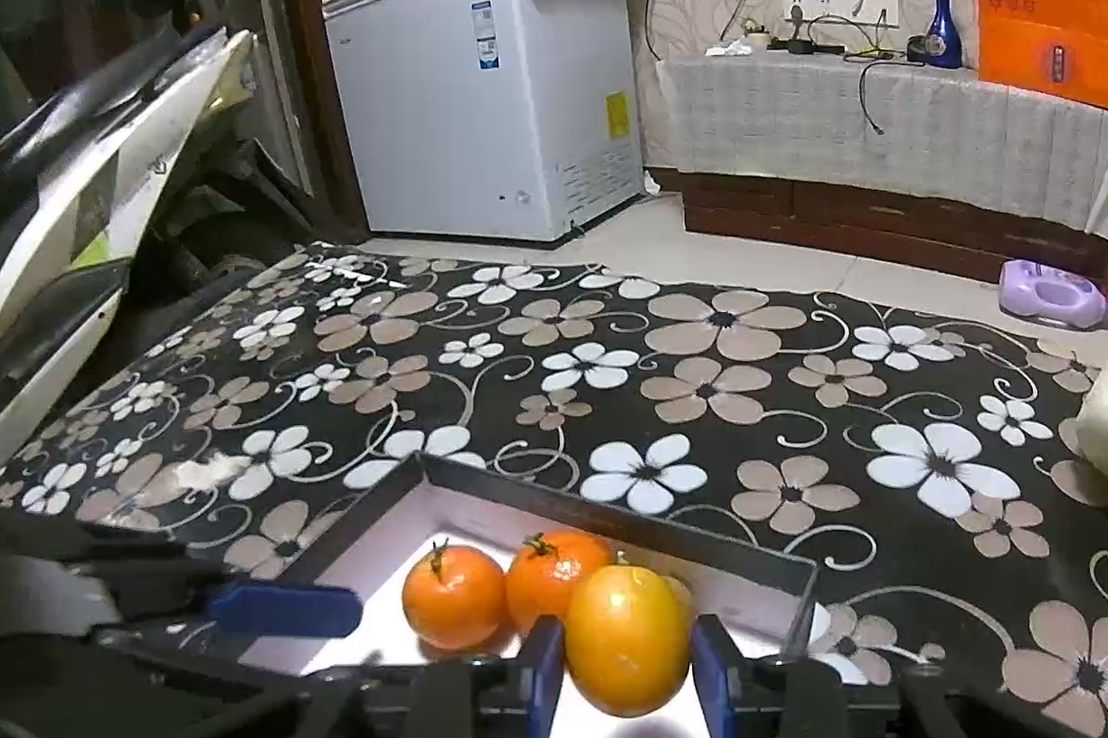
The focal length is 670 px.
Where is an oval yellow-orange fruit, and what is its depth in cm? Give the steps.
Pixel: (624, 619)
Endpoints: (625, 565), (629, 716)
Apparent size = √((629 - 625)² + (716 - 565)²) = 151 px
Real size ≈ 3.4 cm
Depth = focal length · real size / apparent size = 670 · 3.4 / 151 = 15.1 cm
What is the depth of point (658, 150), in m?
2.097
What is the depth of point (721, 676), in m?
0.106
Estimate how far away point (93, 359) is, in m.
0.852
